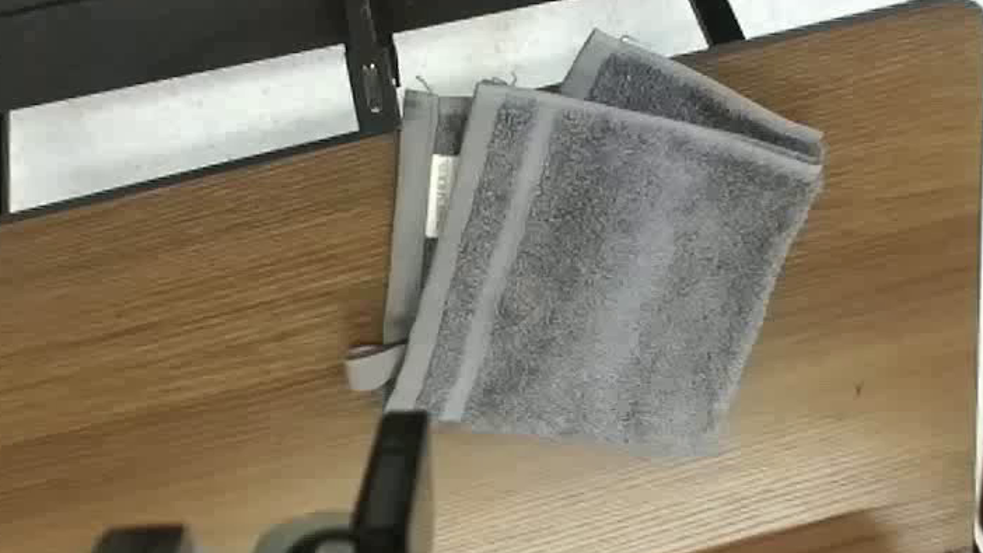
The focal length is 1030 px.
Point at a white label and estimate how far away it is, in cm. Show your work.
Position in the image: (443, 170)
Endpoints: (433, 236), (445, 156)
Size in pixels = √((445 - 433)² + (236 - 156)²) = 81 px
Actual size ≈ 3.7 cm
Distance from the camera = focal length × actual size / size in pixels = 1030 × 3.7 / 81 = 47.0 cm
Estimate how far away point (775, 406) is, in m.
0.54
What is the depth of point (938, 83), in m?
0.47
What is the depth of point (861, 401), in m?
0.55
